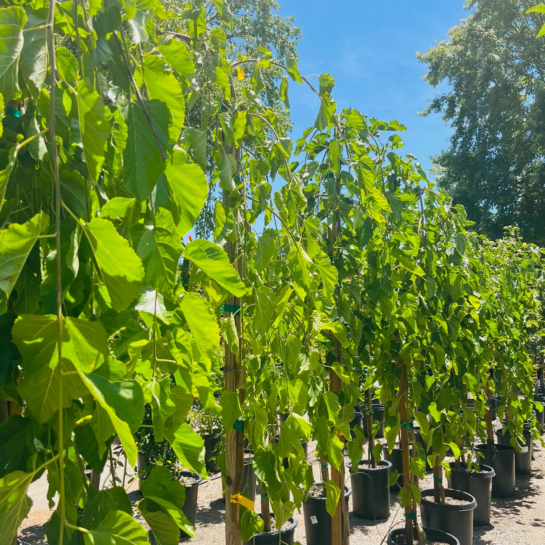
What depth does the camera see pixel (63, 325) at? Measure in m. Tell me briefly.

That's 1.71 m.

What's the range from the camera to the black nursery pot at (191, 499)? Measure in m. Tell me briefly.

It's 3.97 m away.

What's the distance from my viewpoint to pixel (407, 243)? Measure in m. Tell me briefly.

Maybe 3.20 m.

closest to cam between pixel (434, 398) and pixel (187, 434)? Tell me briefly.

It's pixel (187, 434).

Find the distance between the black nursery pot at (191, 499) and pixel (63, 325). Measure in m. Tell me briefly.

Roughly 2.49 m in a straight line.

